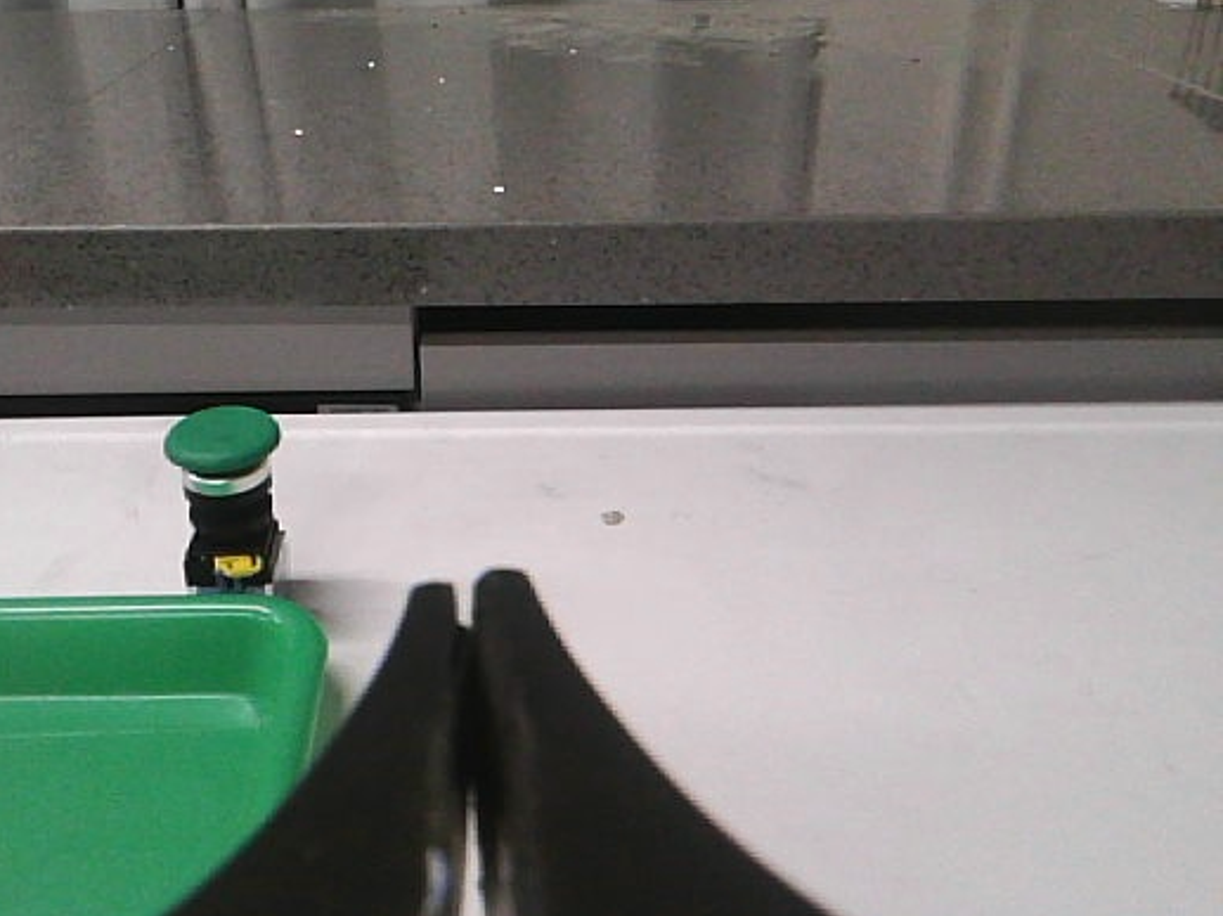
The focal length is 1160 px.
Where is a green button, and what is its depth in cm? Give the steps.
Pixel: (225, 439)
Endpoints: (164, 451), (281, 432)
Apparent size = sqrt((281 - 164)^2 + (451 - 432)^2) = 119 px
True size ≈ 3.8 cm
Distance = focal length * true size / apparent size = 1160 * 3.8 / 119 = 37.0 cm
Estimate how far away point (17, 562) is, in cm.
46.1
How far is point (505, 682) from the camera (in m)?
0.090
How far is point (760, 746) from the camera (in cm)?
36.4
